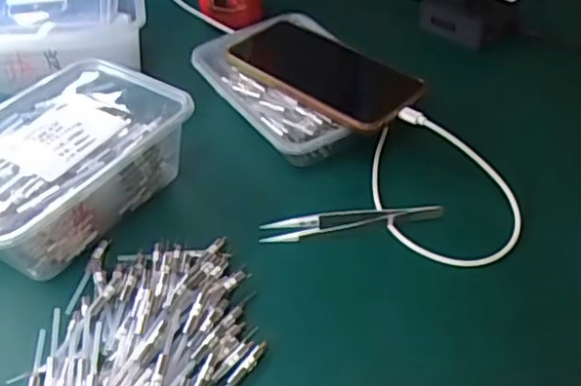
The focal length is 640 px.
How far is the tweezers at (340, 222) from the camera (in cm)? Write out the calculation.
Edges: (260, 238), (444, 208)
True size across the line of sight: about 13.0 cm
Apparent size = sqrt((444 - 260)^2 + (238 - 208)^2) = 186 px
Distance = focal length * true size / apparent size = 640 * 13.0 / 186 = 44.7 cm
